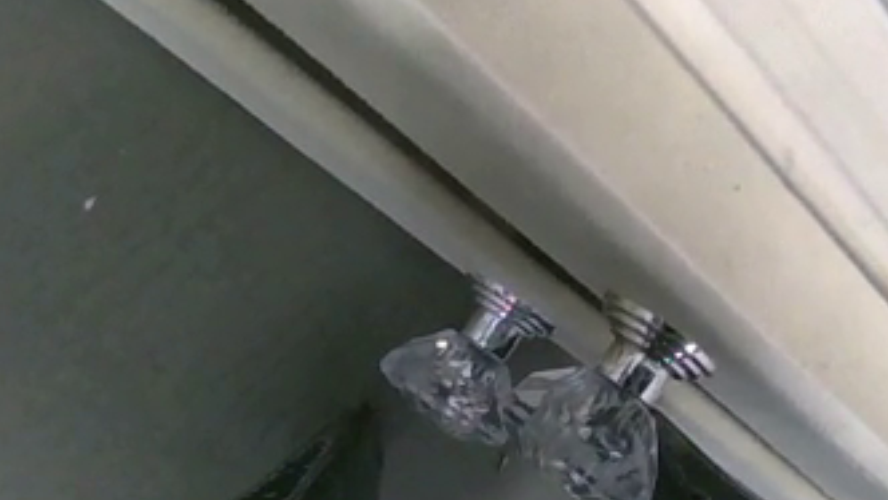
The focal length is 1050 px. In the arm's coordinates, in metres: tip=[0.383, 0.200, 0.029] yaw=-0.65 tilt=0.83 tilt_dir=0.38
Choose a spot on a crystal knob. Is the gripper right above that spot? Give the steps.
Crystal knob: at (456, 378)
Spot straight below the gripper: (461, 412)
Error right in the picture ≈ -0.011 m
Error up in the picture ≈ 0.012 m
Picture right, in the arm's axes = (cos(yaw), sin(yaw)) = (cos(-0.65), sin(-0.65)) = (0.796, -0.605)
Picture up, in the arm's axes = (-sin(yaw), cos(yaw)) = (0.605, 0.796)
Move = error right × picture right + error up × picture up = -0.011 × (0.796, -0.605) + 0.012 × (0.605, 0.796) = (-0.001, 0.016) m
New position = tip + move = (0.383, 0.200) + (-0.001, 0.016) = (0.382, 0.216) m
Distance to move = √((-0.001)² + 0.016²) = 0.016 m
Lined up (within 0.02 m)? 0.016 < 0.02, so yes
